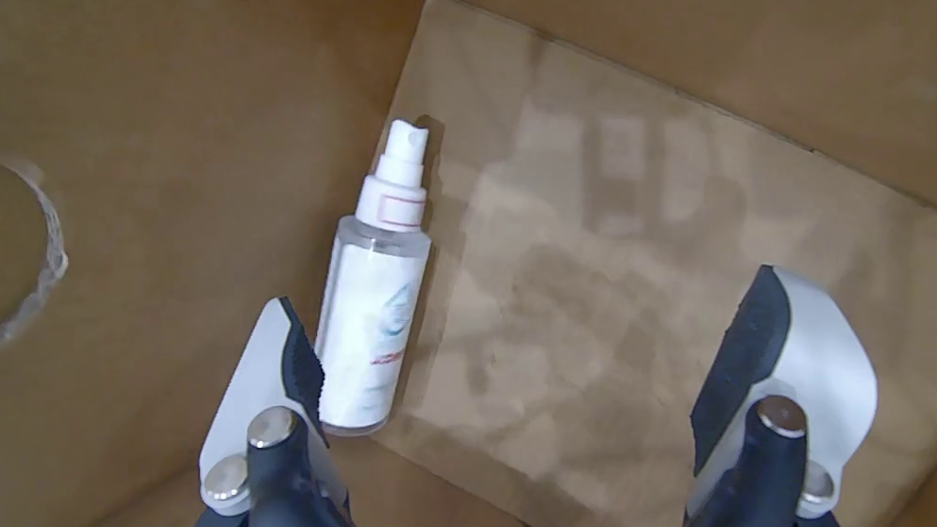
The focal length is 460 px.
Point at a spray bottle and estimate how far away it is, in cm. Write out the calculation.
Location: (376, 311)
Edge pixels: (344, 435), (407, 121)
Apparent size = √((407 - 344)² + (435 - 121)²) = 320 px
Real size ≈ 14.8 cm
Distance = focal length × real size / apparent size = 460 × 14.8 / 320 = 21.3 cm
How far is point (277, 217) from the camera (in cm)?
18.0
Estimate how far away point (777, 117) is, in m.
0.164
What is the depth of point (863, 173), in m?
0.171
